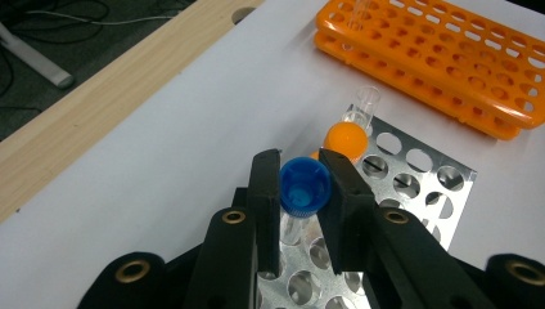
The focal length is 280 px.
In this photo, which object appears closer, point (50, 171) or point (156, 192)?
point (156, 192)

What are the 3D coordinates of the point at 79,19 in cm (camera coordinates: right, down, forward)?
(-93.0, -64.6, 132.8)

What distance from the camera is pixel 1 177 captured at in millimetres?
278

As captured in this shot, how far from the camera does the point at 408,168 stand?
193 millimetres

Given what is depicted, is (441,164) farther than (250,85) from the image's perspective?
No

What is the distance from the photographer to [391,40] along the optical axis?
0.967 feet

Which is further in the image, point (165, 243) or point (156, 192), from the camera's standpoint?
point (156, 192)

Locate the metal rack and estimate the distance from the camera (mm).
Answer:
(417,169), 197 mm

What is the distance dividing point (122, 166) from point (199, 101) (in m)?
0.102

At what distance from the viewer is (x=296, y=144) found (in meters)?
0.285

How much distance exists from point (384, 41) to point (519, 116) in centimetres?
14.3

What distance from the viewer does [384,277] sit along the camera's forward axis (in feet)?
0.214

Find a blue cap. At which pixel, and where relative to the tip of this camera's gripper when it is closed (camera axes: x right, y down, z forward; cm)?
(306, 186), offset (0.2, 0.3, -1.9)

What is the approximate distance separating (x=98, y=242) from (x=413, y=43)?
35.6 centimetres

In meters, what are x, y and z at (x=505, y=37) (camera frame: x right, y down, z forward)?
(0.254, -0.127, 0.303)

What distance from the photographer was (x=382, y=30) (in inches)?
11.75

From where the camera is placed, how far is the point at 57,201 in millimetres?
246

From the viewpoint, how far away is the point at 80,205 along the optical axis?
246 mm

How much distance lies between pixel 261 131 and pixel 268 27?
16.1 centimetres
